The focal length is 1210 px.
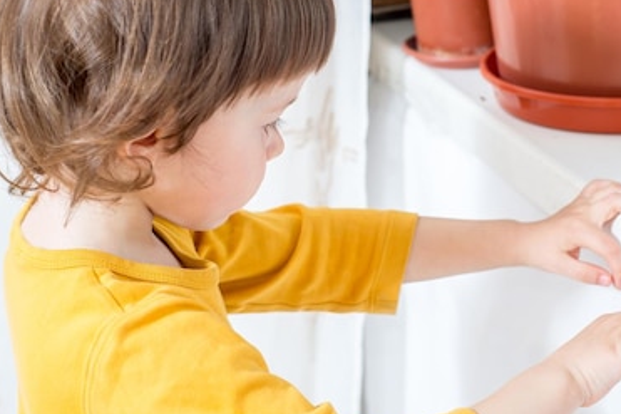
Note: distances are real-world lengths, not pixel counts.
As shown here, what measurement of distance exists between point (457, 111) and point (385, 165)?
0.72 ft

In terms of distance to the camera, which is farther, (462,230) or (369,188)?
(369,188)

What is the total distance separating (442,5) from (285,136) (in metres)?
0.19

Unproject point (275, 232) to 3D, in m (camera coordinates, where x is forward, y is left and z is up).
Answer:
(0.93, 0.03, -0.02)

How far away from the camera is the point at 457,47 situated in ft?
3.68

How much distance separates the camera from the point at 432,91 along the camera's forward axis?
1.10 meters

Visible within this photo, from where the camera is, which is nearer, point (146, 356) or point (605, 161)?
point (146, 356)

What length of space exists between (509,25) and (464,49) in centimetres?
14

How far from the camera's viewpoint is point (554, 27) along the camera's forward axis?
938mm

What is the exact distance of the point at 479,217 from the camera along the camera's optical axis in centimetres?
108

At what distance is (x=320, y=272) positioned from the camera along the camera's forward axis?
93 centimetres

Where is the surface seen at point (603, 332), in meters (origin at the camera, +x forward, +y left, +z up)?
(0.76, -0.18, -0.08)

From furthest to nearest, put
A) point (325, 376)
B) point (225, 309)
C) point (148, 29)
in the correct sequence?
point (325, 376) → point (225, 309) → point (148, 29)

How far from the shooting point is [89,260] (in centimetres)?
75

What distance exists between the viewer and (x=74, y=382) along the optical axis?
0.71 m

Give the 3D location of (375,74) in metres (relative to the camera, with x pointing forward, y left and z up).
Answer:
(1.23, -0.07, 0.13)

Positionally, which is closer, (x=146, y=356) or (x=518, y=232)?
(x=146, y=356)

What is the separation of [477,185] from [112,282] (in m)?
0.44

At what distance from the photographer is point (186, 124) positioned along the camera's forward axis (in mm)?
718

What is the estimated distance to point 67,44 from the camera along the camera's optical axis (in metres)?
0.70

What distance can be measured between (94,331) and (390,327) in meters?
0.65

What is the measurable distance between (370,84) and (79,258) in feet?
1.83

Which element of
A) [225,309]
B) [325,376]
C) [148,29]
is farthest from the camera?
[325,376]
